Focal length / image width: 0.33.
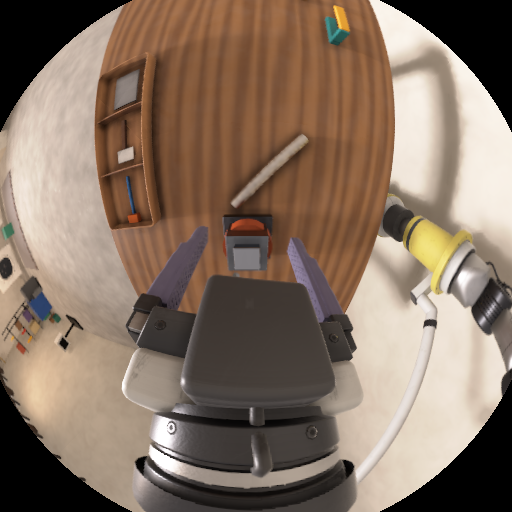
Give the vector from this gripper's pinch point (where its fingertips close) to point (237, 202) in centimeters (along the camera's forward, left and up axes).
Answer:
(11.1, 2.4, 7.4)

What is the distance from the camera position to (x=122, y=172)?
244mm

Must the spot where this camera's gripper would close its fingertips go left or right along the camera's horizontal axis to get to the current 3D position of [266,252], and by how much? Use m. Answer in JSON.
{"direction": "right", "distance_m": 0.024}

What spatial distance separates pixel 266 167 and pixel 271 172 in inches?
0.46

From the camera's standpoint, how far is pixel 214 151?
9.75 inches

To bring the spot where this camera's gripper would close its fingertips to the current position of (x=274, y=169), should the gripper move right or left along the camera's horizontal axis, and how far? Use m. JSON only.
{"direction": "right", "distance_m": 0.037}

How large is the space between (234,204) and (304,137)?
16.4 cm

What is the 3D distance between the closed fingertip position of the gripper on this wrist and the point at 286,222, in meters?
0.173

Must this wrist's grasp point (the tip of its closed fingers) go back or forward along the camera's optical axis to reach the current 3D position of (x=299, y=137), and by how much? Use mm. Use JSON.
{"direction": "forward", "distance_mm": 55}

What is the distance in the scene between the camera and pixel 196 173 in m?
0.266

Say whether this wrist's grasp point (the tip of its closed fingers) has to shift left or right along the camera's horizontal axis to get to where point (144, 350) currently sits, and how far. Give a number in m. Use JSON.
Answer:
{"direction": "left", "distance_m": 0.030}

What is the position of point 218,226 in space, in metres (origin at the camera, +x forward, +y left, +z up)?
(0.322, 0.072, 0.057)

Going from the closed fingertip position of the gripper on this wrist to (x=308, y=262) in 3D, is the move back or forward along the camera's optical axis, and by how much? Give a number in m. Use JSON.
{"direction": "back", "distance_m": 0.040}

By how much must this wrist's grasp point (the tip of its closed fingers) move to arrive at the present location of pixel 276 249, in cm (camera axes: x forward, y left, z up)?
(18.4, -4.9, -0.3)

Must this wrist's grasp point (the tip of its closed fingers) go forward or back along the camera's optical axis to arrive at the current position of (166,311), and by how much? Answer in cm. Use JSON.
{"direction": "back", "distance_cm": 10.9}

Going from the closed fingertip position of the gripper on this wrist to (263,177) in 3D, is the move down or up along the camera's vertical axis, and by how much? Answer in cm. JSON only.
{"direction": "up", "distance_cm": 11.0}

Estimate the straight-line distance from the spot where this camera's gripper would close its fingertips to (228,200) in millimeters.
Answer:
159

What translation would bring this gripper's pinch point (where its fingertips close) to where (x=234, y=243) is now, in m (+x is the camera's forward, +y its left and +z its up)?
(0.094, 0.026, 0.003)

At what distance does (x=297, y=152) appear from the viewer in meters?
0.251
